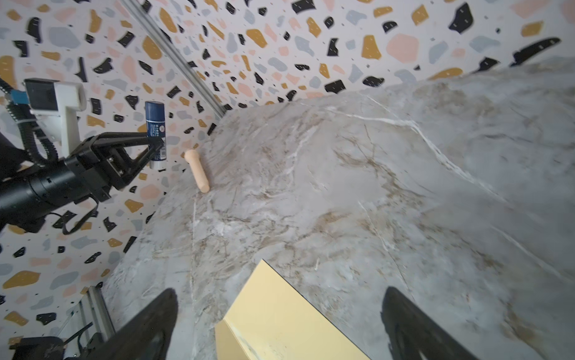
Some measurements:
point column 351, row 235 vs point column 40, row 6 closest: point column 351, row 235
point column 446, row 160 ↔ point column 235, row 55 distance: 60.9 centimeters
distance camera to point column 406, row 94: 43.4 centimeters
point column 432, row 209–point column 406, row 94 distance: 24.7 centimeters
nearer the camera, point column 235, row 55 or point column 432, row 209: point column 432, row 209
sensor-to-point column 446, row 160 distance: 32.4 centimeters
point column 117, row 268 depth: 62.1 centimeters
point column 40, row 6 / point column 117, row 268 distance: 68.9 centimeters
